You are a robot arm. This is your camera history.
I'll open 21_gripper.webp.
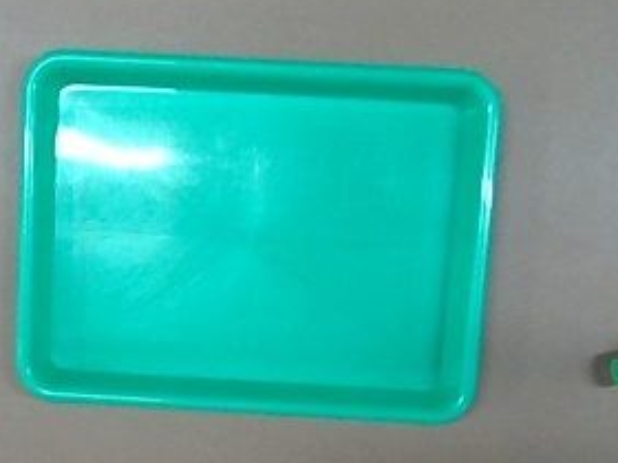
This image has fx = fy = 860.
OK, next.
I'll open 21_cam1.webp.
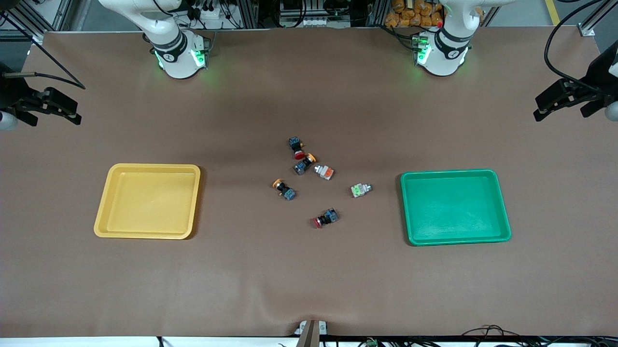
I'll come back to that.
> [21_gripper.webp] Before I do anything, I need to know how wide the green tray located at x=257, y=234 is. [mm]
339 mm
